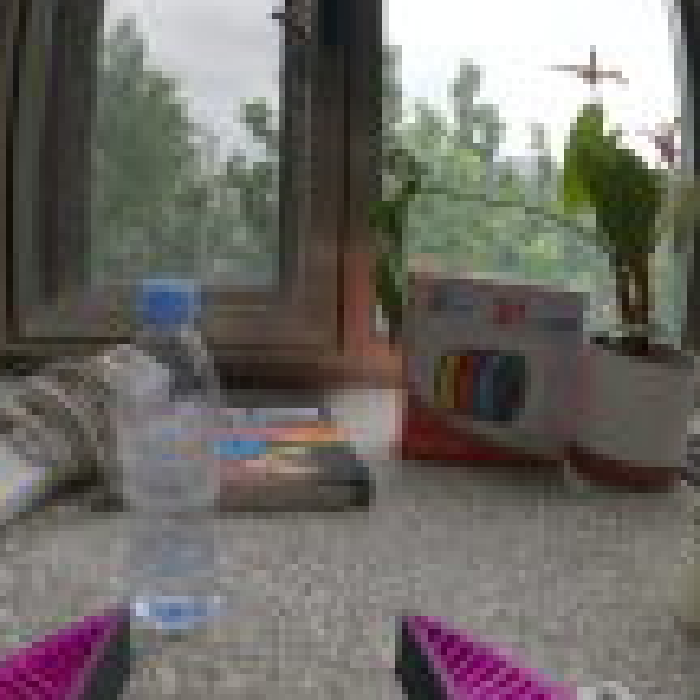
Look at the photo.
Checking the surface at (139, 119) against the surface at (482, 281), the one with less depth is the surface at (482, 281).
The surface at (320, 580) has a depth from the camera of 39.4 centimeters.
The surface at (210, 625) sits 32.9 centimeters from the camera.
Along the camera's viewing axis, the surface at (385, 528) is 48.3 centimeters out.
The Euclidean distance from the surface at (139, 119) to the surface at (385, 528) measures 76.7 centimeters.
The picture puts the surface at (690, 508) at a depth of 54.2 centimeters.
